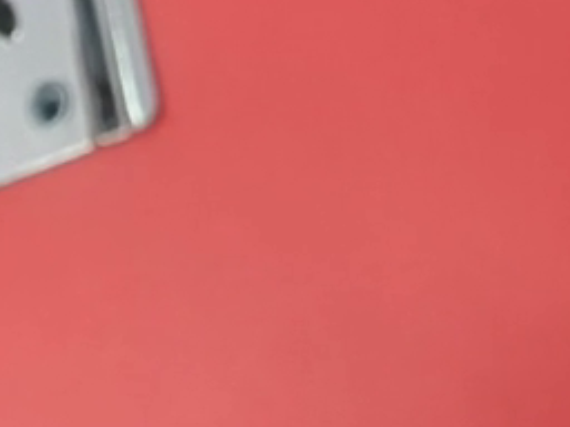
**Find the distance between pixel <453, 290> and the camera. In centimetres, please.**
9.8 centimeters

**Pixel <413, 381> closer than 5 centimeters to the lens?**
No

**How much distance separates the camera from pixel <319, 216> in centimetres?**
10.4 centimeters

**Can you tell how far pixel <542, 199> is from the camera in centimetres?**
9.5 centimeters

